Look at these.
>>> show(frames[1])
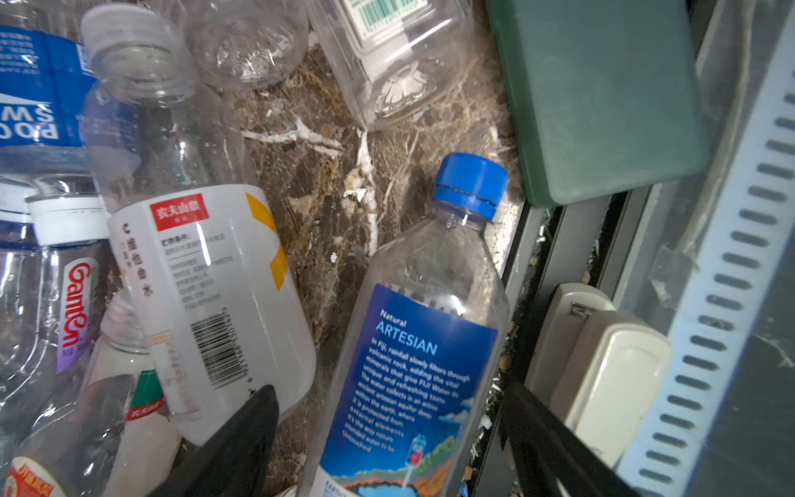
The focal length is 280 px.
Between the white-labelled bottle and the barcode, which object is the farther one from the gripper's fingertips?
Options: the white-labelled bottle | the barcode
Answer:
the white-labelled bottle
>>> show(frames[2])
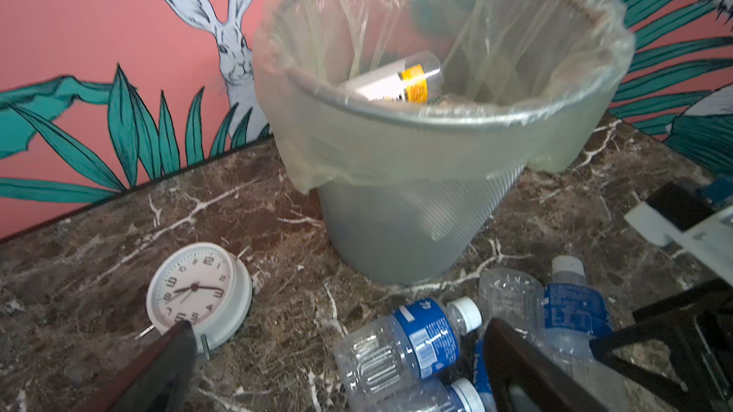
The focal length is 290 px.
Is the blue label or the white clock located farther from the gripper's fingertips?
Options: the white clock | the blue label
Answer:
the white clock
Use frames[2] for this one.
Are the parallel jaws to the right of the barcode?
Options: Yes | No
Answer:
No
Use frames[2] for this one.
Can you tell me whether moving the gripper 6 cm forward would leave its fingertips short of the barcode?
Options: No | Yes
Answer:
Yes
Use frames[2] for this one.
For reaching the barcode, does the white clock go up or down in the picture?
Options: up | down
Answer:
down
